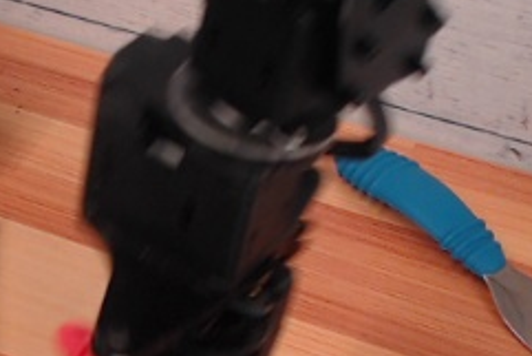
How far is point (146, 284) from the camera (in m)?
0.327
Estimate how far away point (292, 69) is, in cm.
29.1
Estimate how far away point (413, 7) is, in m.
0.296
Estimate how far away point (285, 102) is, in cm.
29.6
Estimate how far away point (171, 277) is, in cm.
33.0
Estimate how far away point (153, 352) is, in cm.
33.4
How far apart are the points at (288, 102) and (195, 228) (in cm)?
4.4
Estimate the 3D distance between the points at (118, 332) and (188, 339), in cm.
2.9
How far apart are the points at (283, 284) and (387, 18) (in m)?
0.094
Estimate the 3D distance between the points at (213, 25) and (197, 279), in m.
0.064
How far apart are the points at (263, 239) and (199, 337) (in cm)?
2.9
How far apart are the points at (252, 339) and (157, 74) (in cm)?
8.9
